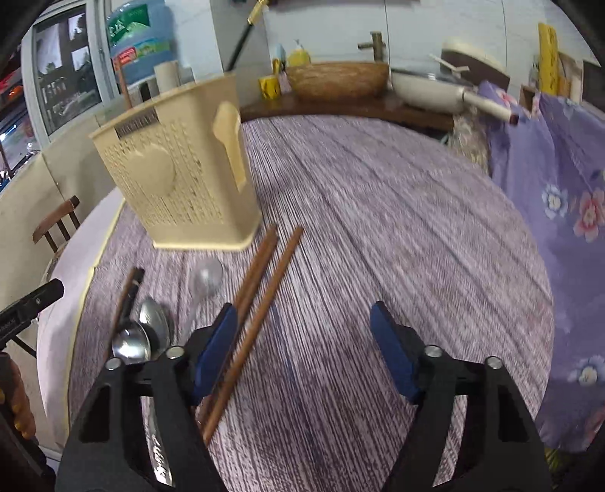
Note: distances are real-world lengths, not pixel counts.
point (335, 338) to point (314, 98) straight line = 0.759 m.
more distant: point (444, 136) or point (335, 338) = Point (444, 136).
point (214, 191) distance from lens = 0.172 m.
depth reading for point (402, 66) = 0.745 m.
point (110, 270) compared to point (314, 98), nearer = Point (110, 270).
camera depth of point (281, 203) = 0.265 m.
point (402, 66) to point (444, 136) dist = 0.511 m.
